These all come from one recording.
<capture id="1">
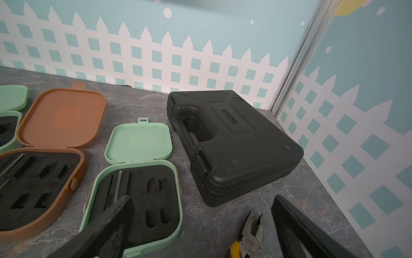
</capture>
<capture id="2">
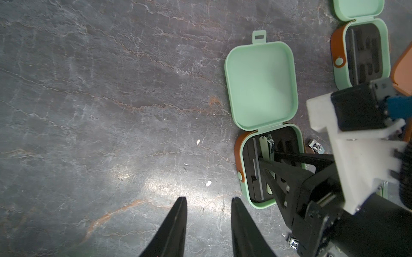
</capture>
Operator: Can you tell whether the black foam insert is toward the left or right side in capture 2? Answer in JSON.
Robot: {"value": "right"}
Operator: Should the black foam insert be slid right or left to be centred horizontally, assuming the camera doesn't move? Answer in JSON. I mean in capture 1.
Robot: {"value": "right"}
